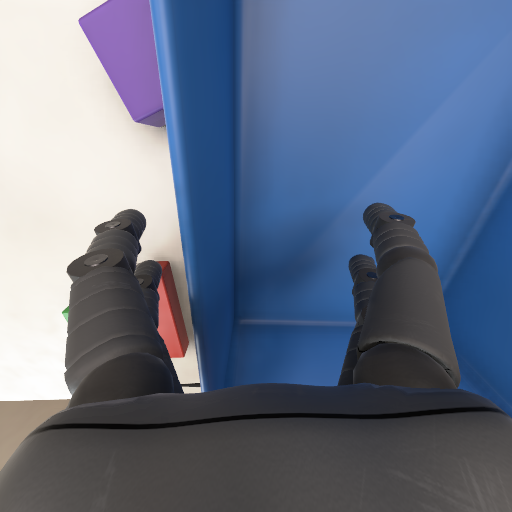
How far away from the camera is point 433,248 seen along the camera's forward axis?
21.3 cm

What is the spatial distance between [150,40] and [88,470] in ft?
0.569

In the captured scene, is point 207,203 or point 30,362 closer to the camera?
point 207,203

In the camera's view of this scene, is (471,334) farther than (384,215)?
Yes

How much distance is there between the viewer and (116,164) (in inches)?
6.98

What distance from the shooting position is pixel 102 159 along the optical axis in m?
0.175

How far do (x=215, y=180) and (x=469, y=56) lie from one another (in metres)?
0.201

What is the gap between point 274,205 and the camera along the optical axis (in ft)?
0.619

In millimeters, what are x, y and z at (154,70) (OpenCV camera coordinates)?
(-59, -107, 118)

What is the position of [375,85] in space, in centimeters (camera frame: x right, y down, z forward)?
(8.7, -12.4, 14.9)

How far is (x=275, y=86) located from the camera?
14.8cm

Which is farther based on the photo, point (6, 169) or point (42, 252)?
point (42, 252)

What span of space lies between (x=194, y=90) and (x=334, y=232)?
0.562 ft

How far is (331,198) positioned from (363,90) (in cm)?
7.9

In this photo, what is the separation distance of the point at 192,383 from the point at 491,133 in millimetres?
450

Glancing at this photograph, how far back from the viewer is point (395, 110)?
0.513 ft

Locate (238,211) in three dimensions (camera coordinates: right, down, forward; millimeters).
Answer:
(-16, -41, 190)

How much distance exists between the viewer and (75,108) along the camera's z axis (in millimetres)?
158

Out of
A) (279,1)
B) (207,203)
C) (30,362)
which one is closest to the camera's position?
(207,203)

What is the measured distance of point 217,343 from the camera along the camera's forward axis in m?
0.134

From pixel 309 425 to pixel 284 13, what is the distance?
206 millimetres

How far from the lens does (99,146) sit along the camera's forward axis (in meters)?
0.171

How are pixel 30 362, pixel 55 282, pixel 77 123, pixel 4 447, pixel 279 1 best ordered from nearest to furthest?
1. pixel 279 1
2. pixel 77 123
3. pixel 55 282
4. pixel 30 362
5. pixel 4 447
